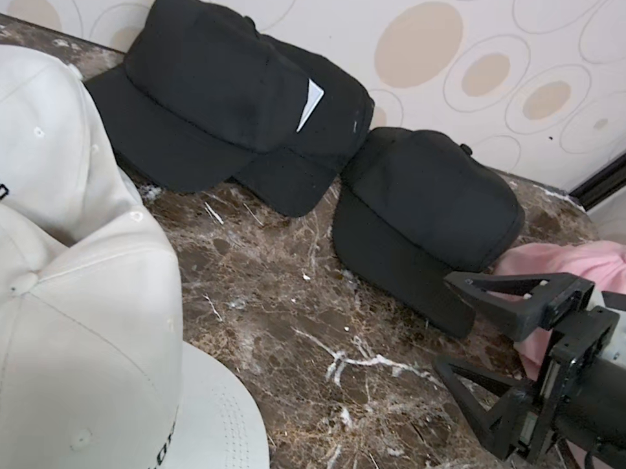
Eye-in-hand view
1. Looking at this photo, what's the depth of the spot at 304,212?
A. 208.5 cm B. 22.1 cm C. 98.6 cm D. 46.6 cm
D
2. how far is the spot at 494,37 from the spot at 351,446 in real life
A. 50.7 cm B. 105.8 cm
A
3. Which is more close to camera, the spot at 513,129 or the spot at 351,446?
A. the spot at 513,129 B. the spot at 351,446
B
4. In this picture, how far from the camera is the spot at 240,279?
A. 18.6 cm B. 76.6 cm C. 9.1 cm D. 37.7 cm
D
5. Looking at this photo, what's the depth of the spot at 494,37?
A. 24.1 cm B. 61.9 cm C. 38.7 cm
B
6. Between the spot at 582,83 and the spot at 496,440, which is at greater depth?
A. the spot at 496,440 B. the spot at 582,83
B
